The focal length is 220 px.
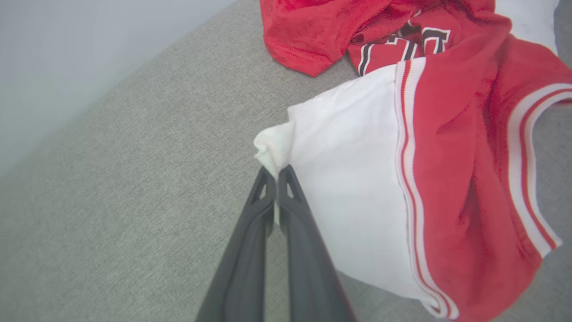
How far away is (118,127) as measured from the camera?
231 mm

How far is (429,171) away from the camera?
13.3cm

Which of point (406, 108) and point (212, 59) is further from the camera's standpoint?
point (212, 59)

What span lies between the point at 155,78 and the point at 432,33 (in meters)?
0.28

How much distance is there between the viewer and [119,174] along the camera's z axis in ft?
0.67

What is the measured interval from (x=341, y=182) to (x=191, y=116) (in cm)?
16.0

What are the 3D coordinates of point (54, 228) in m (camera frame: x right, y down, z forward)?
(-0.215, 0.069, 0.193)

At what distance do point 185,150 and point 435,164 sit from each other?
0.648 feet

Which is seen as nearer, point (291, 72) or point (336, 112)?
point (336, 112)

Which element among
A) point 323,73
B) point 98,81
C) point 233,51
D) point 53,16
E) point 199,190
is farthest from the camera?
point 98,81

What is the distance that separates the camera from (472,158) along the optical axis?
131mm

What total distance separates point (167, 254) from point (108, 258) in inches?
2.13

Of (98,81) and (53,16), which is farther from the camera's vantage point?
(98,81)

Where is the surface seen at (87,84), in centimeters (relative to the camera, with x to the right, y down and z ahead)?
(-34.4, -12.3, 36.8)

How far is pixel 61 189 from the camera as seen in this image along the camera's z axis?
210mm

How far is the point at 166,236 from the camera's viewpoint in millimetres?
172

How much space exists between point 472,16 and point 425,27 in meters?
0.05

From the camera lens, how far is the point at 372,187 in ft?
0.46

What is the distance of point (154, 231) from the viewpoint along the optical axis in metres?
0.17

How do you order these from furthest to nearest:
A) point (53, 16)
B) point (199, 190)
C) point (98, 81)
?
point (98, 81) → point (53, 16) → point (199, 190)

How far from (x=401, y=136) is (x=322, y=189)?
0.06 m

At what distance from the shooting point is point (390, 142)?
0.14 meters

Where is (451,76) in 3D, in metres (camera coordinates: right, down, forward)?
(0.118, -0.055, 0.149)
